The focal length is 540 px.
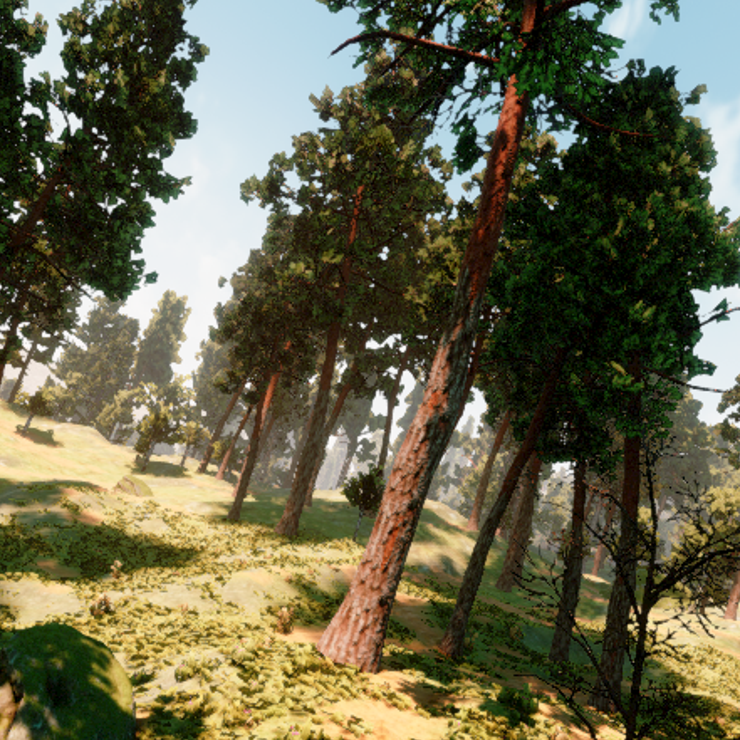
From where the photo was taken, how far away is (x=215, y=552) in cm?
2831

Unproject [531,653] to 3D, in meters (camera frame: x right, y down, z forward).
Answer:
(7.07, 12.63, 23.70)

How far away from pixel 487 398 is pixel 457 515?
98.3ft

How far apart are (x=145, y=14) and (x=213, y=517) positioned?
2997 centimetres

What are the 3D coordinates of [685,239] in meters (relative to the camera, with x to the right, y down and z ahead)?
(9.61, -3.96, 17.42)

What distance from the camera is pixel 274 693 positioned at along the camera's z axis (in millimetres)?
10564

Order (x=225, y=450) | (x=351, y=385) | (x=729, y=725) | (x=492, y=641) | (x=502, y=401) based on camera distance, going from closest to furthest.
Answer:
(x=729, y=725) → (x=492, y=641) → (x=502, y=401) → (x=351, y=385) → (x=225, y=450)

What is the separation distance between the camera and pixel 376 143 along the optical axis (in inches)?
1391

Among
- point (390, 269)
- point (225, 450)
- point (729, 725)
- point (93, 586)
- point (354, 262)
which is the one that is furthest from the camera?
point (225, 450)

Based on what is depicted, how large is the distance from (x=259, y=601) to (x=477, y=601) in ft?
60.5

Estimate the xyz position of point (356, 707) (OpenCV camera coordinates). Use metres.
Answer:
(-0.31, 7.04, 10.83)

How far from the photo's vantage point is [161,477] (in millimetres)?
51076

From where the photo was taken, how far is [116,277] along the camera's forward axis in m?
24.1

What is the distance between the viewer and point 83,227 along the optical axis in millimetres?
24817

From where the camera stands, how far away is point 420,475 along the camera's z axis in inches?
557

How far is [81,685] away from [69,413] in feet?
258

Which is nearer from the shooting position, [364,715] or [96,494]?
[364,715]

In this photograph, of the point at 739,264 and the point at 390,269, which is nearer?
the point at 739,264

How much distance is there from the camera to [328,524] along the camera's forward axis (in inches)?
1659

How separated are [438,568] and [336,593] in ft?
62.5

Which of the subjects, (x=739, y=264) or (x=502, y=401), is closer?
(x=739, y=264)

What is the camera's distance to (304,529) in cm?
3874

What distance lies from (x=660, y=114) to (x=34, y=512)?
119ft
